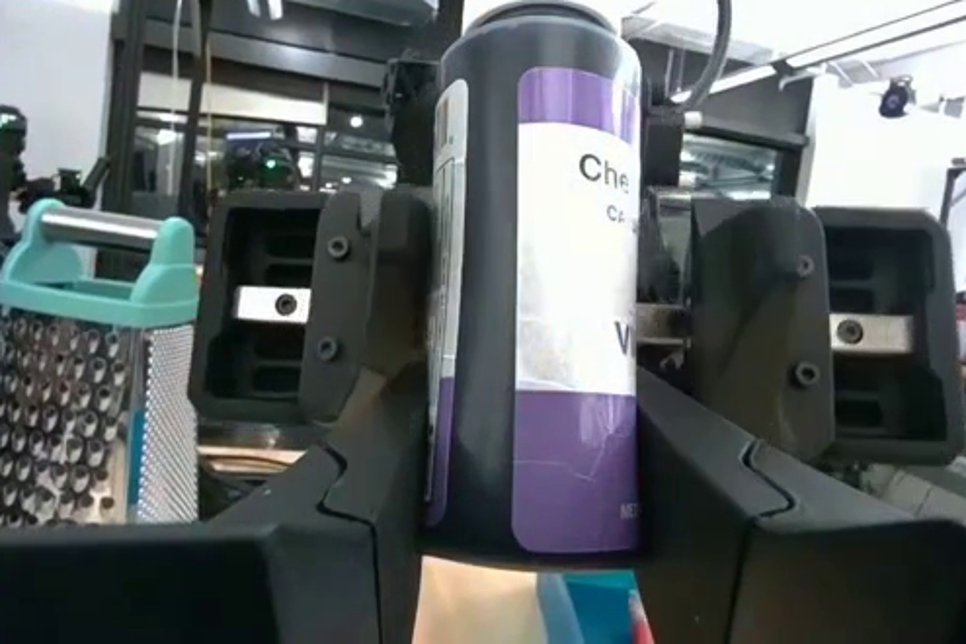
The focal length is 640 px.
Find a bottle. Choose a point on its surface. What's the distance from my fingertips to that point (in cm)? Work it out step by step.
Where the fingertips would meet: pixel (530, 396), depth ≈ 10.9 cm
Bottle: pixel (531, 490), depth ≈ 8.2 cm
Ahead = object depth - fingertip depth = 8.2 - 10.9 = -2.7 cm
Right of the fingertips ≈ -0.2 cm
Down from the fingertips ≈ 0.8 cm
Distance = √(ahead² + right² + down²) = √((-2.7)² + (-0.2)² + 0.8²) = 2.8 cm
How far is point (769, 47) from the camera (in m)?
4.398
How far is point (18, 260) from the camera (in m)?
0.402
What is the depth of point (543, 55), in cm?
9.3
